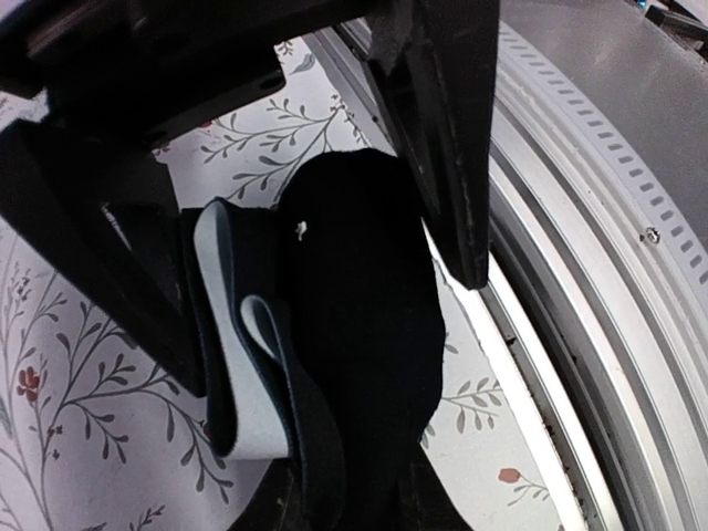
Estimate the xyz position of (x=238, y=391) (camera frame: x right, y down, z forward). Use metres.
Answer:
(-0.022, 0.026, 0.069)

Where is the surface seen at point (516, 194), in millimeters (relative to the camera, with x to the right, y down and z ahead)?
(81, -32, 171)

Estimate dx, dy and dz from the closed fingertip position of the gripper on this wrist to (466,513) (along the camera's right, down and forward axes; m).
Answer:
(0.039, 0.036, 0.012)

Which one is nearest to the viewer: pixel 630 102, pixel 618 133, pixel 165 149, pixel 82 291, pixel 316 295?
pixel 82 291

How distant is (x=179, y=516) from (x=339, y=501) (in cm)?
7.2

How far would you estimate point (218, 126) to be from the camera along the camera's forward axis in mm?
183

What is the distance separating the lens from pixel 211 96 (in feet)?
0.312

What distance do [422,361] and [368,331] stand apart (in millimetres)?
14

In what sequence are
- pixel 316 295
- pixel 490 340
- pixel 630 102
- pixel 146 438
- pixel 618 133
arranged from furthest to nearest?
1. pixel 630 102
2. pixel 618 133
3. pixel 490 340
4. pixel 146 438
5. pixel 316 295

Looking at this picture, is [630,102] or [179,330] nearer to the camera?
[179,330]

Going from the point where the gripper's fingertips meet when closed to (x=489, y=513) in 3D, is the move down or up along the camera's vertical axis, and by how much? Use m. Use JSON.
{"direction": "down", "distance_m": 0.037}

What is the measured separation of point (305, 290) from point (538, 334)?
4.84 inches

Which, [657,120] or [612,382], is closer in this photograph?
[612,382]

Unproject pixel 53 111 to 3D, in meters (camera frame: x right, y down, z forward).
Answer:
(-0.071, -0.035, 0.065)

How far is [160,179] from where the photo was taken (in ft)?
0.358

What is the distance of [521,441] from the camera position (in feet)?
0.386

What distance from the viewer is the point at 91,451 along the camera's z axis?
106mm

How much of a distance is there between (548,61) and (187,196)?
26.9 cm

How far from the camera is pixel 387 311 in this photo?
3.44 inches

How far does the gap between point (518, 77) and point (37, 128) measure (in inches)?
10.23

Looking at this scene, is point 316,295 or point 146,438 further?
point 146,438

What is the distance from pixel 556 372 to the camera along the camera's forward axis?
0.149 metres

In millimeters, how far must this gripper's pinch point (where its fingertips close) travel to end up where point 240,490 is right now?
47

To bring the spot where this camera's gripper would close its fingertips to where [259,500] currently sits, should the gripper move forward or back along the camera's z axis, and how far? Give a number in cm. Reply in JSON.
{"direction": "back", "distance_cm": 3.2}

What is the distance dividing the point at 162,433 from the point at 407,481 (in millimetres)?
92

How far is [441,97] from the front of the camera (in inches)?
2.48

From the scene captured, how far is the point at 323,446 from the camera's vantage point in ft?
0.241
